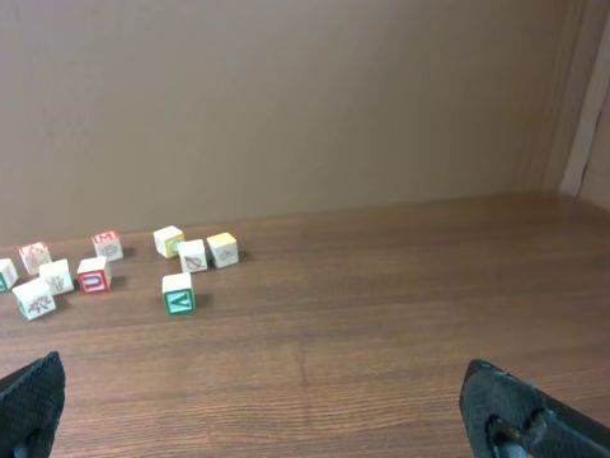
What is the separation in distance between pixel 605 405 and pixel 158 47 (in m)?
0.574

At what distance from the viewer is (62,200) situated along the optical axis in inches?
22.46

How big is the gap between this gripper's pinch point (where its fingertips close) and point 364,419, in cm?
24.4

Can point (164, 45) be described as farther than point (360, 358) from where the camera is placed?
Yes

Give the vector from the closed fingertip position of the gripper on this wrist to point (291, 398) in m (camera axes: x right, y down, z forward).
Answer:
(-0.001, 0.098, 0.229)

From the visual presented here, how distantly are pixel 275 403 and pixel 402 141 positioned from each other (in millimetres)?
441

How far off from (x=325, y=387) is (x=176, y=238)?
0.947ft

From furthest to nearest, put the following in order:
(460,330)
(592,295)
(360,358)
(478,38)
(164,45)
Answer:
(478,38)
(164,45)
(592,295)
(460,330)
(360,358)

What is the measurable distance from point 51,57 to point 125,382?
415 mm

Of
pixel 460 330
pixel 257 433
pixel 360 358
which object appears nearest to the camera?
pixel 257 433

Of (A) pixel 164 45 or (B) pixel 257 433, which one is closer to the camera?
(B) pixel 257 433

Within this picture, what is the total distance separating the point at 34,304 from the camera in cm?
41.2

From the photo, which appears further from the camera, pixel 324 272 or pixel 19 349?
pixel 324 272

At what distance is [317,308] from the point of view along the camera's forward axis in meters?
0.430

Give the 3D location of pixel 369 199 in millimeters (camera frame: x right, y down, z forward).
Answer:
(99, -47, 663)

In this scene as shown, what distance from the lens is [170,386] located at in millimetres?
333

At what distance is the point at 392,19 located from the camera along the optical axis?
0.553 meters

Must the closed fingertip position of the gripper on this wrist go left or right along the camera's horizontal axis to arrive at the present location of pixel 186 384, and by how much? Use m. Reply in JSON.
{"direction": "left", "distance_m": 0.089}

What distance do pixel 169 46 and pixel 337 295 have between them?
374mm

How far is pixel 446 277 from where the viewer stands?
47.9 centimetres

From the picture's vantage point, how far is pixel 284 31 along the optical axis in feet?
1.742

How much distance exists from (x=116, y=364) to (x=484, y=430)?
34.6cm

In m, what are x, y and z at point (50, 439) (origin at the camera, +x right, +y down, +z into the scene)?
(-0.055, 0.046, 0.084)

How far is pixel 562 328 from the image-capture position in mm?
401

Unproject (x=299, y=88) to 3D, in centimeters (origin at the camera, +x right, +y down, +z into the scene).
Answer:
(-0.9, -19.3, 56.6)

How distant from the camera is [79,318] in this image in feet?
1.361

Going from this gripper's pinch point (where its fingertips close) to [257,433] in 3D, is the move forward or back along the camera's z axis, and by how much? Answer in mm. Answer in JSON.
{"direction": "forward", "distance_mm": 201}
